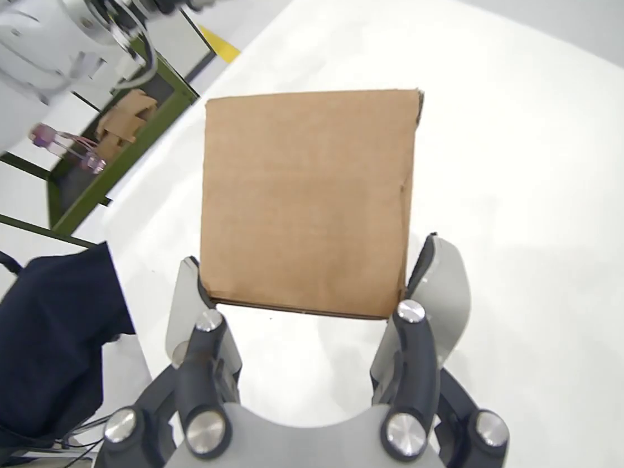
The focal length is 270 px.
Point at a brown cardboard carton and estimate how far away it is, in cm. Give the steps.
Position in the image: (308, 177)
Endpoints: (306, 311), (314, 93)
Apparent size = sqrt((314 - 306)^2 + (311 - 93)^2) = 218 px
Actual size: about 7.7 cm
Depth = focal length * actual size / apparent size = 270 * 7.7 / 218 = 9.5 cm
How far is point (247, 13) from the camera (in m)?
1.643
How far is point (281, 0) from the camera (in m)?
1.527
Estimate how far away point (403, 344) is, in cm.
7.4
